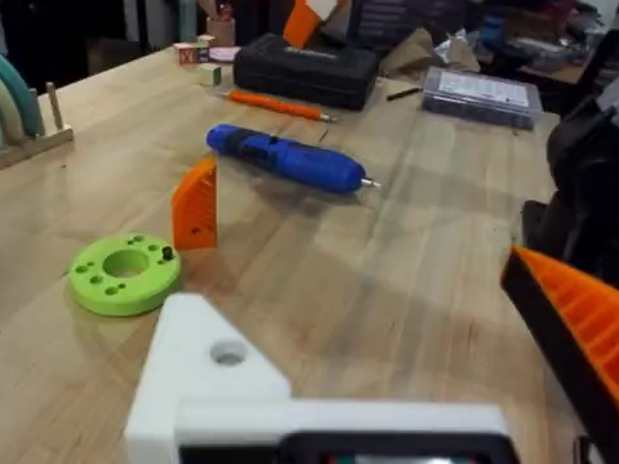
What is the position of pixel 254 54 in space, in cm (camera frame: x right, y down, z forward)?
(-9.4, -30.2, 80.1)

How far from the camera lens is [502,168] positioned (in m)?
0.671

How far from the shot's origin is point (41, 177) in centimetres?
52.1

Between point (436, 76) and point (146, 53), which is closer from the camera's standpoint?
point (436, 76)

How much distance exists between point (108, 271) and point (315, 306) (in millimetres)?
178

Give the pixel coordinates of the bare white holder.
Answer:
[208,374]

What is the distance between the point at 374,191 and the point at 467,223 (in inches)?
4.46

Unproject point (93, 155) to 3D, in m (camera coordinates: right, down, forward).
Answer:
(-0.268, -0.095, 0.572)

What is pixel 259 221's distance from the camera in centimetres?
49.7

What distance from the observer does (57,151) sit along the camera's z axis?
571 mm

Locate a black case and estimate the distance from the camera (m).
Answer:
(306, 71), 0.774 m

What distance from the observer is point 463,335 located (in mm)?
396

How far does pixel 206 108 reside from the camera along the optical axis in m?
0.734

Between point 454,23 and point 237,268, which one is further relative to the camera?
point 454,23

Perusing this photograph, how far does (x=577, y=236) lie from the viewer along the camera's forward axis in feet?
1.343

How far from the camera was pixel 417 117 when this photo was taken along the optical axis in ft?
2.598

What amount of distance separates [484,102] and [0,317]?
2.482ft

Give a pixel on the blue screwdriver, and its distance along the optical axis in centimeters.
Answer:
(292, 157), 55.4 centimeters

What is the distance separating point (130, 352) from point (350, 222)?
0.873 ft

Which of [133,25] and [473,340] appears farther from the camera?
[133,25]
